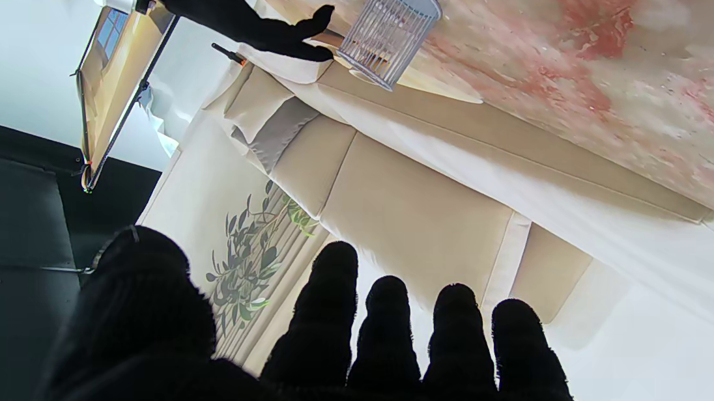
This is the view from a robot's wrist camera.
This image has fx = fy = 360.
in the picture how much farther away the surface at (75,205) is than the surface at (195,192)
Estimated 3304 millimetres.
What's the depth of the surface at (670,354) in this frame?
That's 408 millimetres.
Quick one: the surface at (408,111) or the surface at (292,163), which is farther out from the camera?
The surface at (292,163) is more distant.
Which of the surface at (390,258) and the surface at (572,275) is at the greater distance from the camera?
The surface at (390,258) sits farther back.
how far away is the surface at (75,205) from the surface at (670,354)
Straight line: 5546 millimetres.
